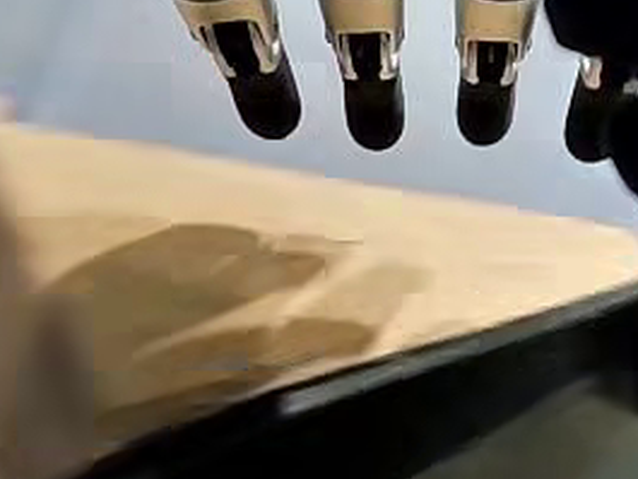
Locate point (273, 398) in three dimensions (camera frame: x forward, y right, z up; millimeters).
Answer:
(140, -8, -30)

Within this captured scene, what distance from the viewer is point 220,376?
14.3 cm

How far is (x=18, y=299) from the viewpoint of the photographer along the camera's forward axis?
0.534 feet

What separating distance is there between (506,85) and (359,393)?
7.0cm

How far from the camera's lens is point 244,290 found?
16.7cm

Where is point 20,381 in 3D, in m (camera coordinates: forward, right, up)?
(0.155, -0.058, -0.028)

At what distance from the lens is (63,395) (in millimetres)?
140

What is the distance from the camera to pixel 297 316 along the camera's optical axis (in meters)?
0.164

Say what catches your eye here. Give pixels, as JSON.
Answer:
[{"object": "cardboard", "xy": [186, 280]}]

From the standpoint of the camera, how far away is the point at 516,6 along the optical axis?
13.5 cm

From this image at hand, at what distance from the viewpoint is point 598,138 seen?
15.2 centimetres

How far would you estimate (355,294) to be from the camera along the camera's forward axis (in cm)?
17.8
